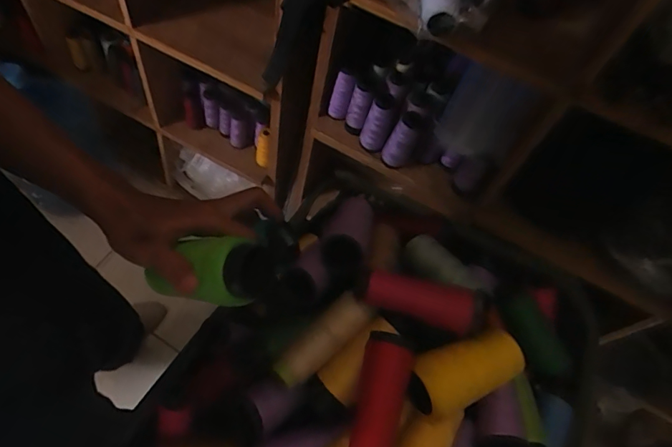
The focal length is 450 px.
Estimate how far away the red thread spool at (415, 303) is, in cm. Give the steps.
Edge pixels: (363, 281), (481, 322)
True size ≈ 12.1 cm
Apparent size = √((481 - 363)² + (322 - 281)²) = 125 px
Distance from the camera = focal length · true size / apparent size = 450 · 12.1 / 125 = 43.6 cm
